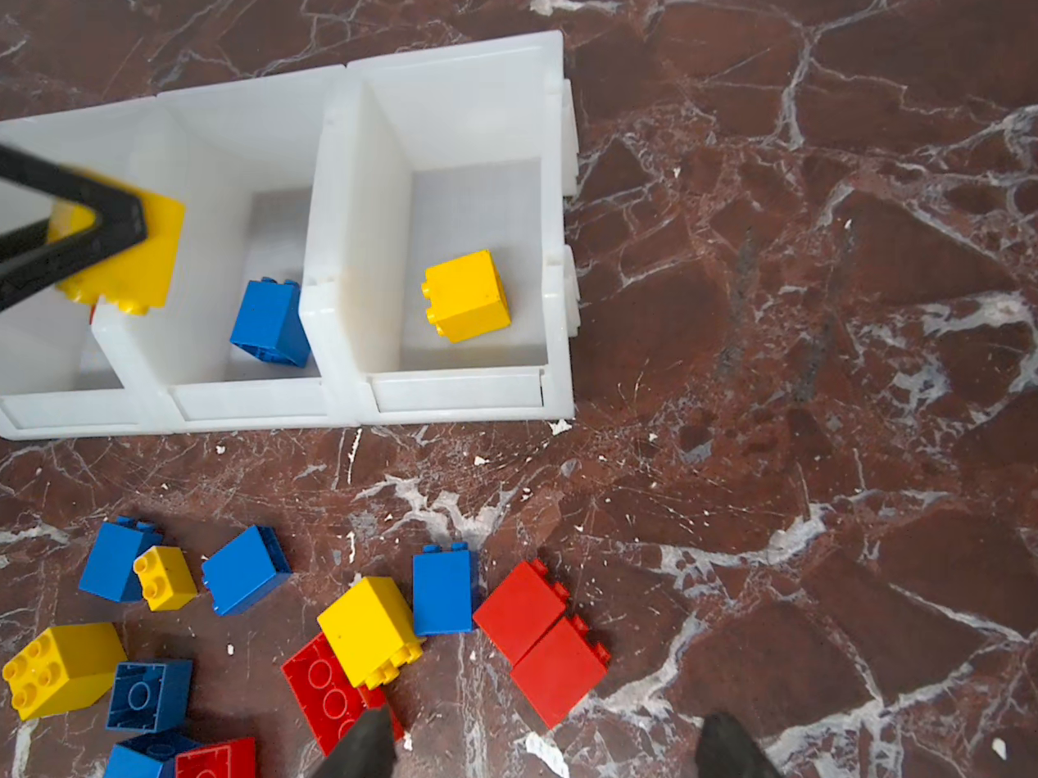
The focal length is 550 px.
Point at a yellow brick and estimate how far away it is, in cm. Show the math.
Location: (58, 676)
Opposite edges: (51, 627), (78, 709)
Size in the image = √((78 − 51)² + (709 − 627)²) = 86 px
True size ≈ 4.8 cm
Distance from the camera = focal length × true size / size in the image = 550 × 4.8 / 86 = 30.7 cm
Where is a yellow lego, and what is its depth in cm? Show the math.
Location: (468, 301)
Opposite edges: (427, 310), (502, 286)
Size in the image = √((502 − 427)² + (310 − 286)²) = 79 px
True size ≈ 4.5 cm
Distance from the camera = focal length × true size / size in the image = 550 × 4.5 / 79 = 31.3 cm
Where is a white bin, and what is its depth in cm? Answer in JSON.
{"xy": [347, 175], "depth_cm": 28.7}
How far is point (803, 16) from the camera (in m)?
0.355
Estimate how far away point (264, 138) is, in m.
0.346
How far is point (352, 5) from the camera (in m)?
0.430
